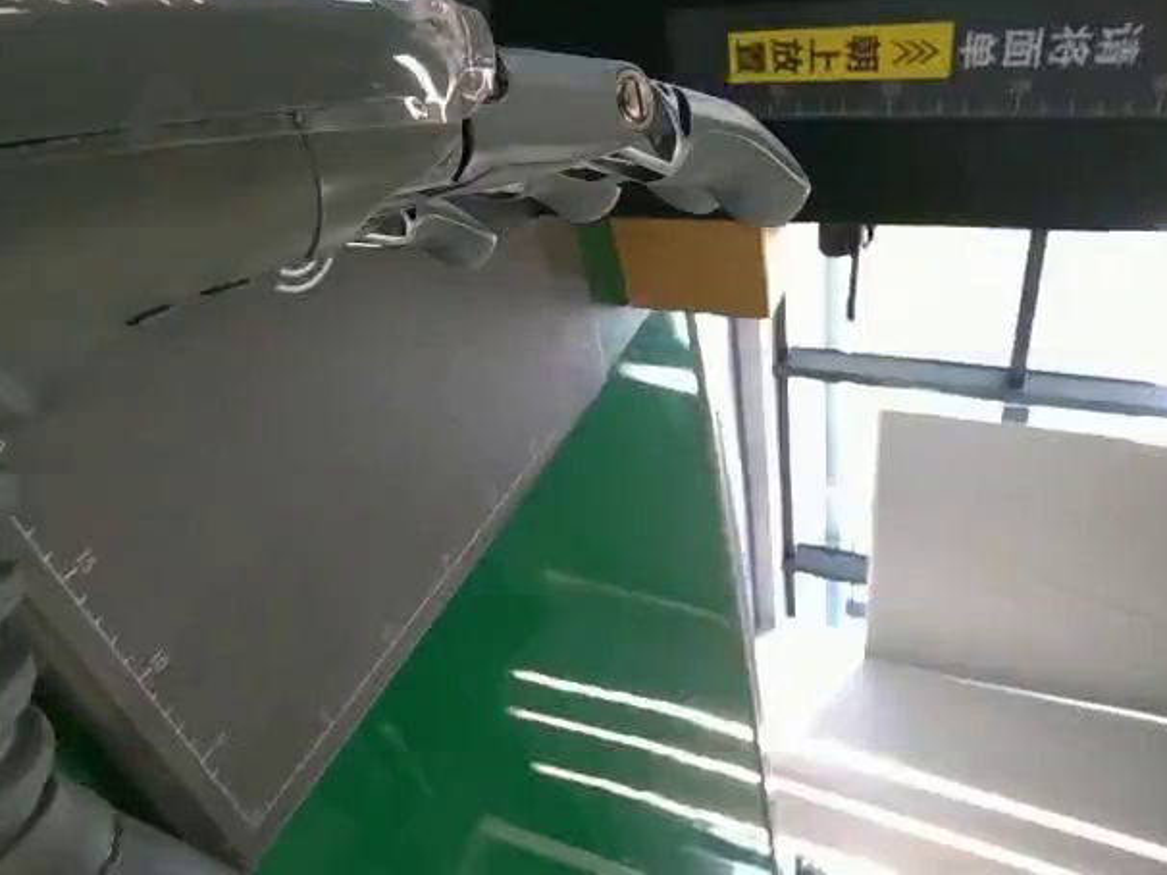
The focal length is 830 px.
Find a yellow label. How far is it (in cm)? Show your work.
Location: (871, 51)
Opposite edges: (730, 55), (951, 50)
Size in the image = √((951 − 730)² + (55 − 50)²) = 221 px
Physical size ≈ 8.9 cm
Depth = focal length × physical size ÷ size in the image = 830 × 8.9 ÷ 221 = 33.4 cm
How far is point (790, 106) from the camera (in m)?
0.356
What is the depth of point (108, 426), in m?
0.250
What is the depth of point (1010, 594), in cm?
274.3
